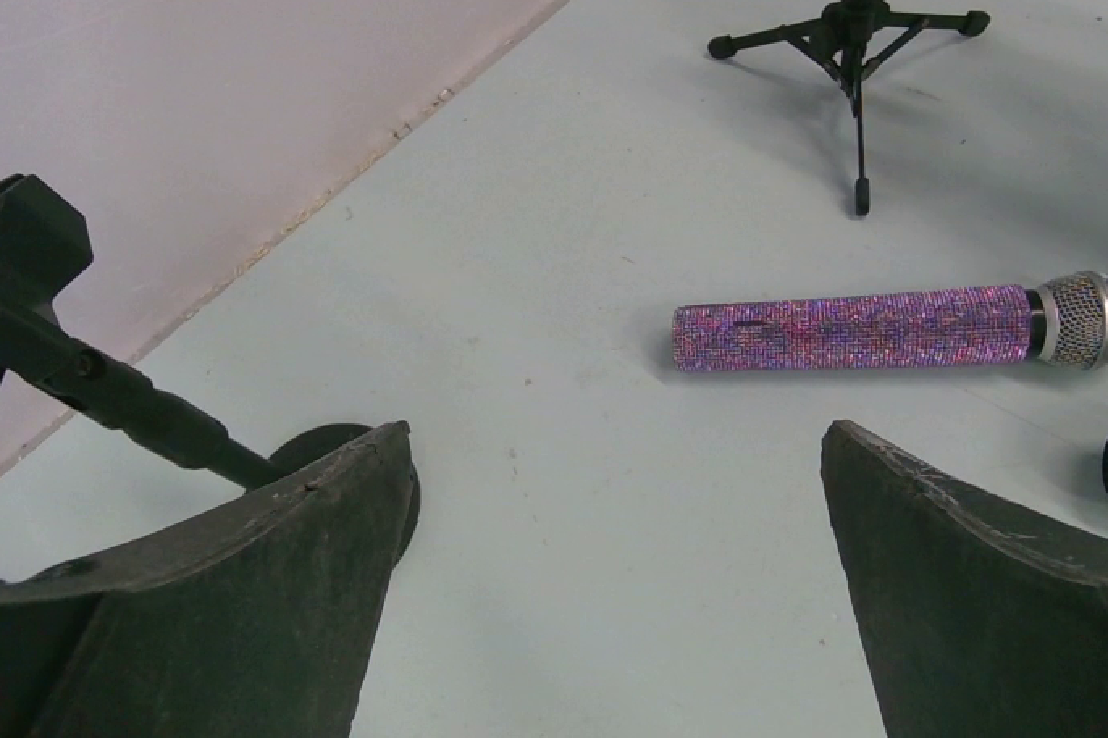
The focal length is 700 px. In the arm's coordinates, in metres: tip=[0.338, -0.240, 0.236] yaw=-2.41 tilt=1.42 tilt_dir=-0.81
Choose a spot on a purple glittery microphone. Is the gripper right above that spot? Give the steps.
Purple glittery microphone: at (1073, 322)
Where the gripper would land: (712, 627)
Error right in the image ~ 0.189 m
Error up in the image ~ 0.124 m
Image right, in the arm's axes = (cos(yaw), sin(yaw)) = (cos(-2.41), sin(-2.41)) = (-0.744, -0.668)
Image up, in the arm's axes = (-sin(yaw), cos(yaw)) = (0.668, -0.744)
Move = error right * image right + error up * image up = 0.189 * (-0.744, -0.668) + 0.124 * (0.668, -0.744) = (-0.058, -0.219) m
Goal = tip + move = (0.338, -0.240) + (-0.058, -0.219) = (0.280, -0.459) m
Distance to move = sqrt((-0.058)**2 + (-0.219)**2) = 0.227 m
Lined up (within 0.02 m)? 0.227 >= 0.02, so no
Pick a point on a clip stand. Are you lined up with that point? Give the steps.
Clip stand: at (26, 241)
Where the gripper would land: (712, 627)
Error right in the image ~ -0.208 m
Error up in the image ~ 0.096 m
Image right, in the arm's axes = (cos(yaw), sin(yaw)) = (cos(-2.41), sin(-2.41)) = (-0.744, -0.668)
Image up, in the arm's axes = (-sin(yaw), cos(yaw)) = (0.668, -0.744)
Move = error right * image right + error up * image up = -0.208 * (-0.744, -0.668) + 0.096 * (0.668, -0.744) = (0.219, 0.068) m
Goal = tip + move = (0.338, -0.240) + (0.219, 0.068) = (0.557, -0.172) m
Distance to move = sqrt(0.219**2 + 0.068**2) = 0.229 m
Lined up (within 0.02 m)? 0.229 >= 0.02, so no
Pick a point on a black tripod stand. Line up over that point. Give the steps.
Black tripod stand: at (831, 36)
Where the gripper would land: (712, 627)
Error right in the image ~ 0.108 m
Error up in the image ~ 0.343 m
Image right, in the arm's axes = (cos(yaw), sin(yaw)) = (cos(-2.41), sin(-2.41)) = (-0.744, -0.668)
Image up, in the arm's axes = (-sin(yaw), cos(yaw)) = (0.668, -0.744)
Move = error right * image right + error up * image up = 0.108 * (-0.744, -0.668) + 0.343 * (0.668, -0.744) = (0.149, -0.327) m
Goal = tip + move = (0.338, -0.240) + (0.149, -0.327) = (0.487, -0.567) m
Distance to move = sqrt(0.149**2 + (-0.327)**2) = 0.359 m
Already lined up (within 0.02 m)? 0.359 >= 0.02, so no
